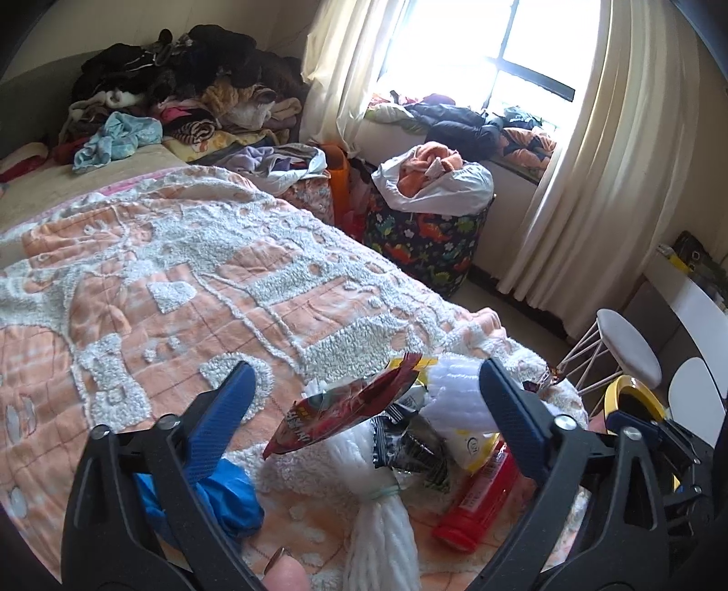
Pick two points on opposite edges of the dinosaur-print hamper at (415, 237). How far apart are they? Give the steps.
Real size ~ 49.9 cm
Edge pixels: (365, 227), (475, 250)
Size in pixels = sqrt((475 - 365)**2 + (250 - 227)**2) = 112 px
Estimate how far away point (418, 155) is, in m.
1.04
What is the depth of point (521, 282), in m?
1.19
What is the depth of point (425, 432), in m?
0.15
